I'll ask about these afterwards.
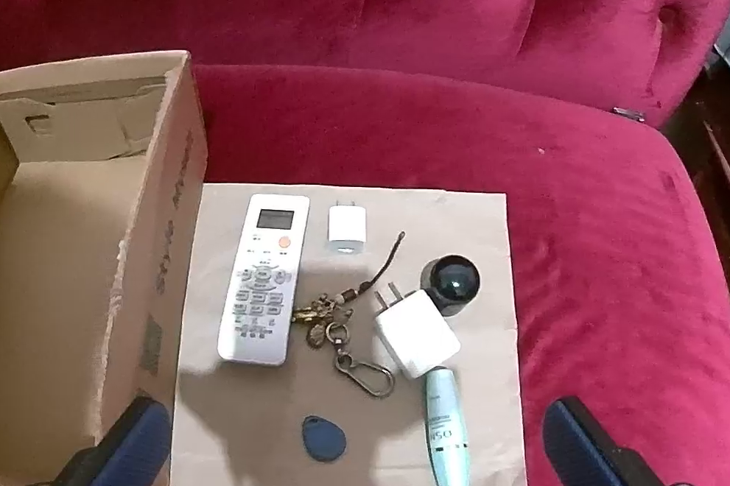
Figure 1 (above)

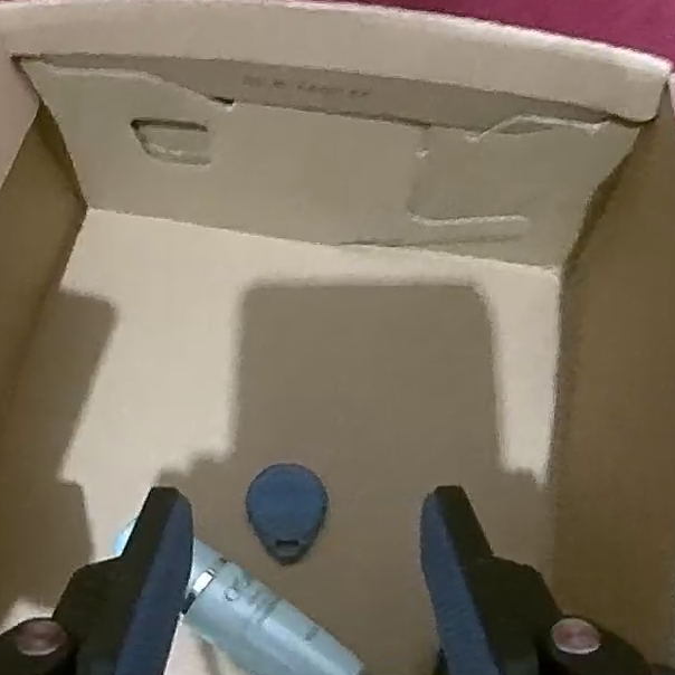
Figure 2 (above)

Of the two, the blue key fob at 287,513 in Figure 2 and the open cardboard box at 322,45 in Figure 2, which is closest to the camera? open cardboard box
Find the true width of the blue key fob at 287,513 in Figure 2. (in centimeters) 2.9
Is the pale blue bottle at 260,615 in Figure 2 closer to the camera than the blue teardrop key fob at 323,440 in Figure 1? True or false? True.
